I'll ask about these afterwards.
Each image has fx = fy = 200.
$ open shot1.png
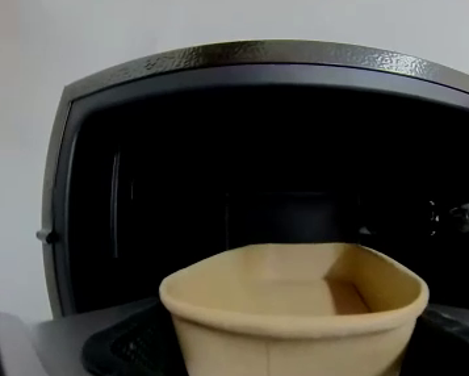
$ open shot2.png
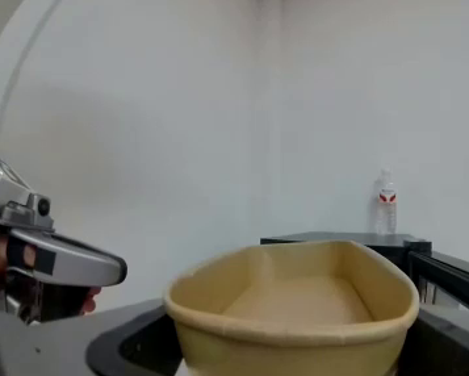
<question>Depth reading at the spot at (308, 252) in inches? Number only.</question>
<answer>7.0</answer>
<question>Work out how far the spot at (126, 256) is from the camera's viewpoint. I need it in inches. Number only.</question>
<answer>22.9</answer>
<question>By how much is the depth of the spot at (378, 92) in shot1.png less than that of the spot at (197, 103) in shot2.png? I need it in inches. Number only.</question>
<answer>28.8</answer>
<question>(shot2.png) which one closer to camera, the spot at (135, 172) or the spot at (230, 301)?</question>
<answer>spot at (230, 301)</answer>
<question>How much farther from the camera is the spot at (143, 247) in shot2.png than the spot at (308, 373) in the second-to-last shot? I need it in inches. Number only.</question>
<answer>22.6</answer>
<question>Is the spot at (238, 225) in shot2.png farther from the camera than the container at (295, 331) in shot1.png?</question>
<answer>Yes.</answer>
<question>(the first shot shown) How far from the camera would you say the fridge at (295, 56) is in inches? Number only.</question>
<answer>4.0</answer>
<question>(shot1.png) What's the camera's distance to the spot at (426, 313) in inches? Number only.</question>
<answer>1.8</answer>
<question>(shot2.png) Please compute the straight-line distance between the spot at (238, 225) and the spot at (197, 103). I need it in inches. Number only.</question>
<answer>21.6</answer>
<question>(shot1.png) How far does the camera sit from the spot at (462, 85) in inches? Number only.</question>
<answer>2.8</answer>
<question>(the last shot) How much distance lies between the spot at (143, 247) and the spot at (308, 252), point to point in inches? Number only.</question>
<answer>23.1</answer>
